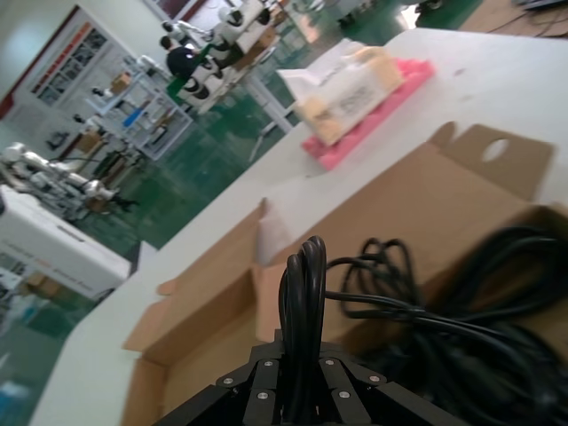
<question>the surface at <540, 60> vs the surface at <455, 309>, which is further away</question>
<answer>surface at <540, 60></answer>
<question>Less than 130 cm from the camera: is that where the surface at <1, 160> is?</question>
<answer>no</answer>
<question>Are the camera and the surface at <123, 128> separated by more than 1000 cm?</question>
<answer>no</answer>
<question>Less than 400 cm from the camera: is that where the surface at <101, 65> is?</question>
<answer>no</answer>
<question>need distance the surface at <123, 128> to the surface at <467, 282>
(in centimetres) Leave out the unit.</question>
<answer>671.9</answer>
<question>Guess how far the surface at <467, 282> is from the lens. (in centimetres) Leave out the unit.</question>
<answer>27.1</answer>
